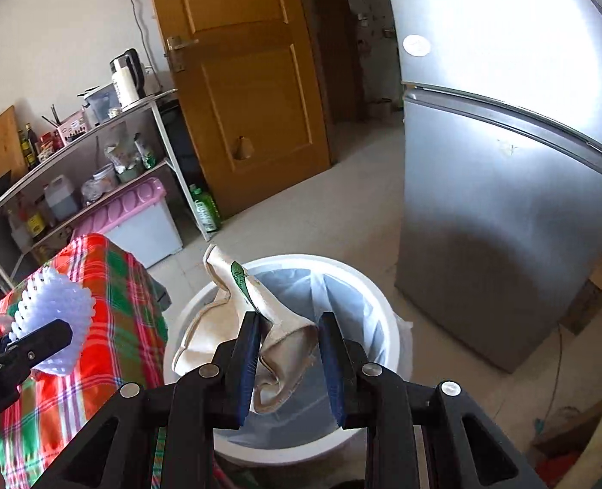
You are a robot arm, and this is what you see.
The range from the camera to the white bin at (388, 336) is 22.2 centimeters.
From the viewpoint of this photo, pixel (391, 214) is 117.7 centimeters away.
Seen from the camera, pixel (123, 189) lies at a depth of 109.9 centimeters.
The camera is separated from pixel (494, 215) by 39.0 centimeters.
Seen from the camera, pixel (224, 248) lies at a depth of 114.9 centimeters.
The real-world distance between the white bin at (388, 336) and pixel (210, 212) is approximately 111.7 centimeters.
